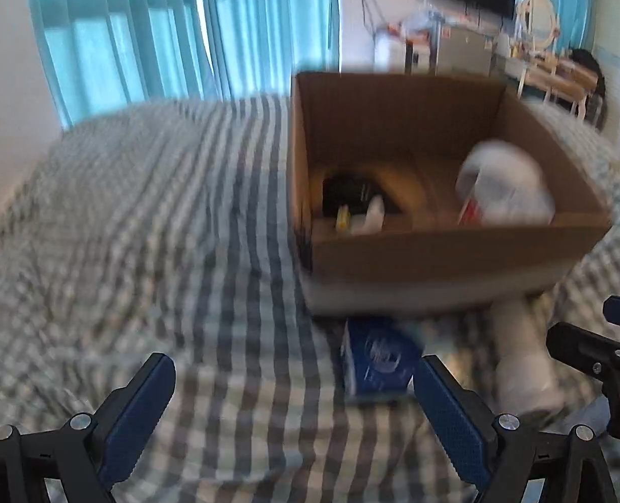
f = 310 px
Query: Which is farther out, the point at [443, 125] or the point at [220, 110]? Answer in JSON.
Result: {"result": "point at [220, 110]"}
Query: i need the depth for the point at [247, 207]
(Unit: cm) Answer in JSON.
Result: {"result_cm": 26.6}
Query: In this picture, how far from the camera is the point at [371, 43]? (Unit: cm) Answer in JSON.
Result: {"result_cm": 177.6}
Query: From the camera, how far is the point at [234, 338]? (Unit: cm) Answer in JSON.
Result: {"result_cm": 18.8}
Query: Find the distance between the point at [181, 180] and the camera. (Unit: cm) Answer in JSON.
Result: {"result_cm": 30.1}
